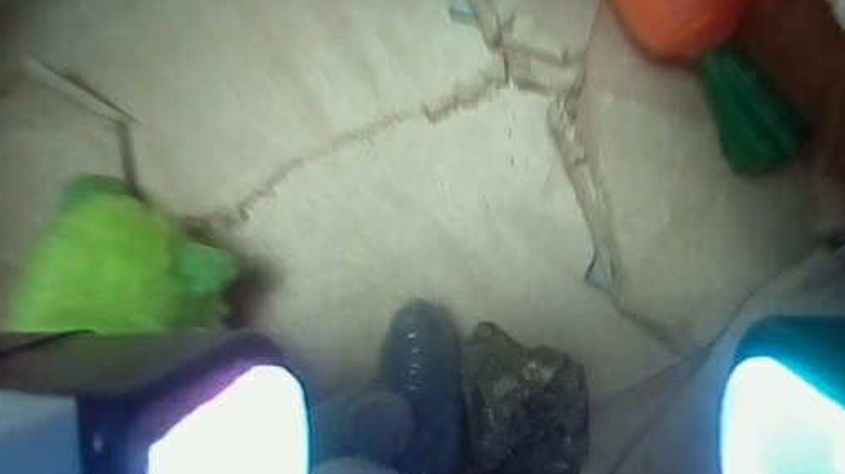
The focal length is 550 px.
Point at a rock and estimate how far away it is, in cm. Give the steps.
Location: (523, 395)
Edge pixels: (465, 406), (587, 406)
Size in pixels = 587 - 465 = 122 px
Actual size ≈ 2.7 cm
Depth = focal length * actual size / size in pixels = 550 * 2.7 / 122 = 12.2 cm
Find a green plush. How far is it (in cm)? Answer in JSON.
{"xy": [114, 268], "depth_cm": 10.4}
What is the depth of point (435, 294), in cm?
13.9
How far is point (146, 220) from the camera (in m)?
0.11
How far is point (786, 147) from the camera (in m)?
0.13
